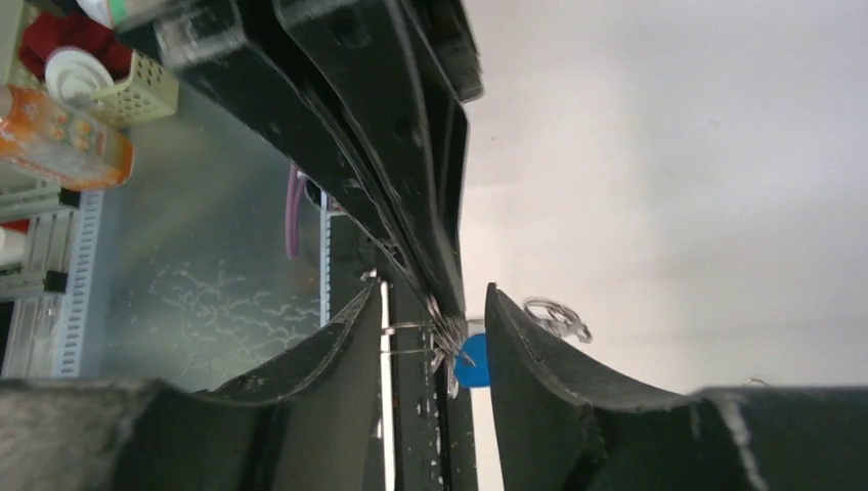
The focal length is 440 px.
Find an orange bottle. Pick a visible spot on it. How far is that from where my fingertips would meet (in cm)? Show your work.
Where the fingertips would meet: at (432, 295), depth ≈ 14.9 cm
Orange bottle: at (61, 133), depth ≈ 51.7 cm
Ahead = object depth − fingertip depth = 51.7 − 14.9 = 36.8 cm
Right of the fingertips ≈ -44.4 cm
Down from the fingertips ≈ -15.0 cm
Straight-line distance = √(ahead² + right² + down²) = √(36.8² + (-44.4)² + (-15.0)²) = 59.6 cm
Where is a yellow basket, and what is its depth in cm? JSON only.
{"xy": [133, 87], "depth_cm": 55.5}
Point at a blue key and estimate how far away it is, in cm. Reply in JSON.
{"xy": [473, 371], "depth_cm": 16.2}
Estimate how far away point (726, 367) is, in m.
0.409
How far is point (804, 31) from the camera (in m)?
0.471
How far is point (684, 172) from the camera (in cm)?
46.1
